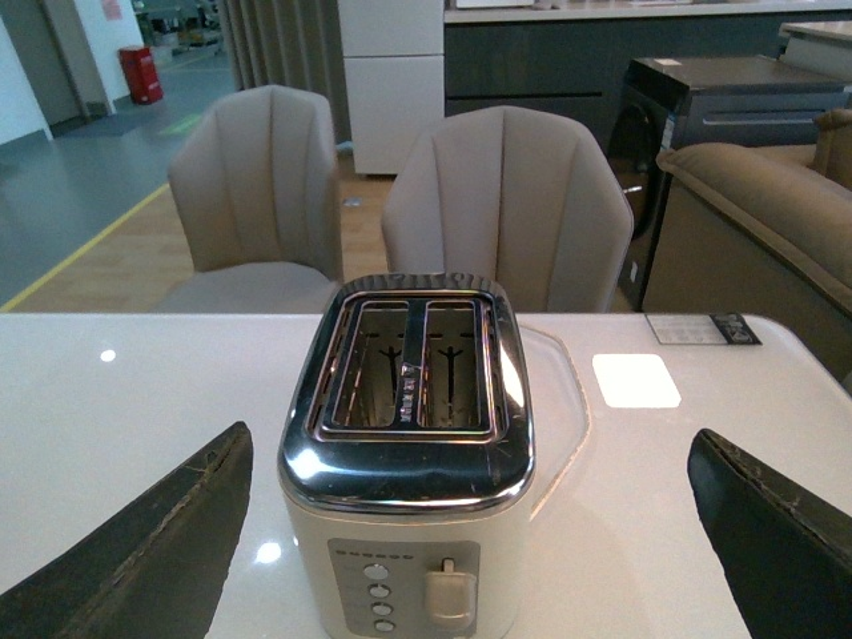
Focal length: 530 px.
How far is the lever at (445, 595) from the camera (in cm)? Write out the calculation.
Actual size ≈ 3.0 cm
Edges: (425, 595), (475, 595)
Size in pixels = 475 − 425 = 50 px
Distance = focal length × actual size ÷ size in pixels = 530 × 3.0 ÷ 50 = 31.8 cm
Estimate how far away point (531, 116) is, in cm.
111.1
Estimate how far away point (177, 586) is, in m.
0.075
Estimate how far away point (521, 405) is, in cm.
33.2
